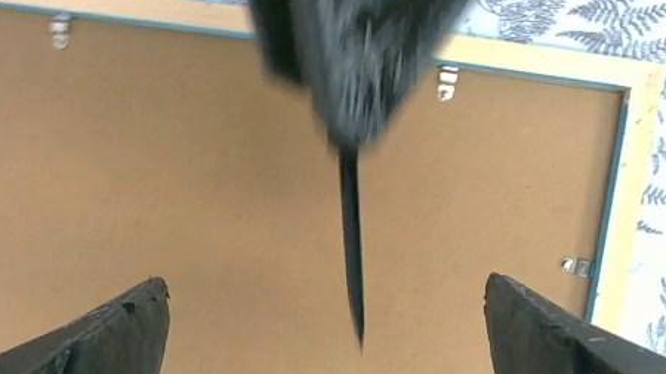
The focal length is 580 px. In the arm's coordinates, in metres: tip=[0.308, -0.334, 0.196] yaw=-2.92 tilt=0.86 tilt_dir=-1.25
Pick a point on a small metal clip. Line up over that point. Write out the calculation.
Small metal clip: pixel (59, 27)
Going straight down, the gripper lands at: (363, 251)
Offset right in the image ~ -0.170 m
Offset up in the image ~ 0.127 m
Image right, in the arm's axes = (cos(yaw), sin(yaw)) = (cos(-2.92), sin(-2.92)) = (-0.976, -0.220)
Image up, in the arm's axes = (-sin(yaw), cos(yaw)) = (0.220, -0.976)
Move = offset right * image right + offset up * image up = -0.170 * (-0.976, -0.220) + 0.127 * (0.220, -0.976) = (0.194, -0.087) m
Target = tip + move = (0.308, -0.334) + (0.194, -0.087) = (0.502, -0.421) m
Distance to move = sqrt(0.194**2 + (-0.087)**2) = 0.213 m
Lined up before the move (within 0.02 m)? 0.213 >= 0.02, so no
